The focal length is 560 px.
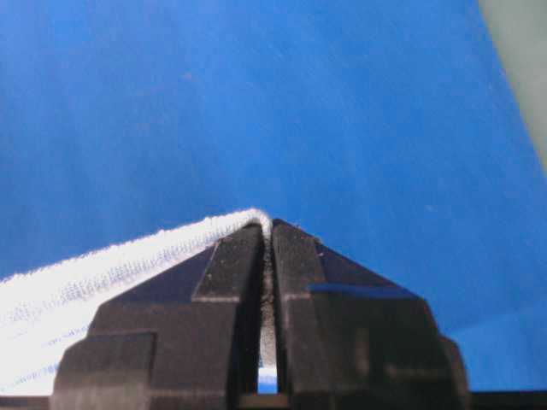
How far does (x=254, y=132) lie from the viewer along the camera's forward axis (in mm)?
285

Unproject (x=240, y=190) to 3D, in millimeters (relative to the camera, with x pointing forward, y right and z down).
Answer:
(275, -15, -11)

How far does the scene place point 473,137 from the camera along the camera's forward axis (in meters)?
0.296

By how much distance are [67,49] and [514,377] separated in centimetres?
27.5

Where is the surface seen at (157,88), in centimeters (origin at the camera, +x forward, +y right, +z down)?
(28.6, -5.8, -6.4)

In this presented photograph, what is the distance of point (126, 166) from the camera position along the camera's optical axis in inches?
10.73

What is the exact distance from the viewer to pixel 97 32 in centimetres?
29.1

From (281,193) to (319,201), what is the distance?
0.019 m

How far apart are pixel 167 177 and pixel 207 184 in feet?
0.065

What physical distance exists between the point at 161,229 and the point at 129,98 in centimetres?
7.1

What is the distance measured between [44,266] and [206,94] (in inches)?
4.56

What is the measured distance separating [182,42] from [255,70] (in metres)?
0.041

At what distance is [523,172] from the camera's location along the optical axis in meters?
0.293

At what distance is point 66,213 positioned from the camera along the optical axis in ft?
0.863

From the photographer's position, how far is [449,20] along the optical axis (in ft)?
1.030

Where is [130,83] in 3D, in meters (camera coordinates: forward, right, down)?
(0.285, -0.072, -0.067)

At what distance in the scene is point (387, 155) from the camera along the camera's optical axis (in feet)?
0.945

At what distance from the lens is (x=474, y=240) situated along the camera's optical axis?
11.02 inches

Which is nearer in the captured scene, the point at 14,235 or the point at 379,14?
the point at 14,235
